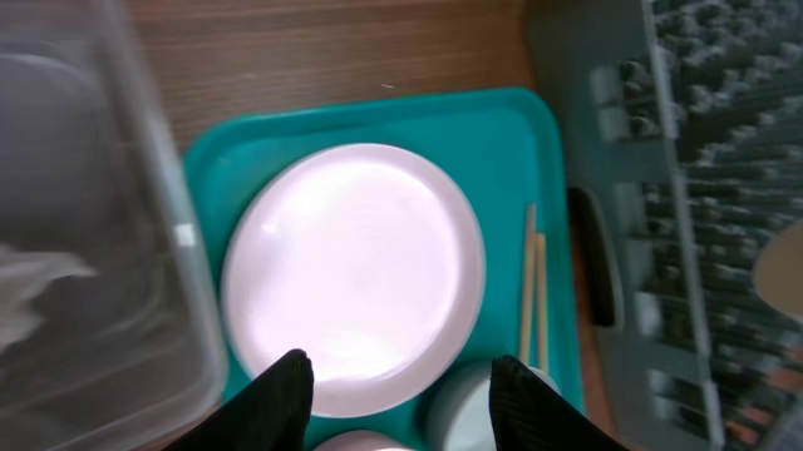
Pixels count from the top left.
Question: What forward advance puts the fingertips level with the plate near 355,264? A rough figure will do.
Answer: 18 cm.

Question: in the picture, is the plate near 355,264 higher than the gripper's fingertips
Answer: Yes.

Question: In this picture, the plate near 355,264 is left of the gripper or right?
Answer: Left.

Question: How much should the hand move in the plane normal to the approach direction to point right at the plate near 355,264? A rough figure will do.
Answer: Left by 3 cm, down by 8 cm.

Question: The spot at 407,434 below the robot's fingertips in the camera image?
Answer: Yes.

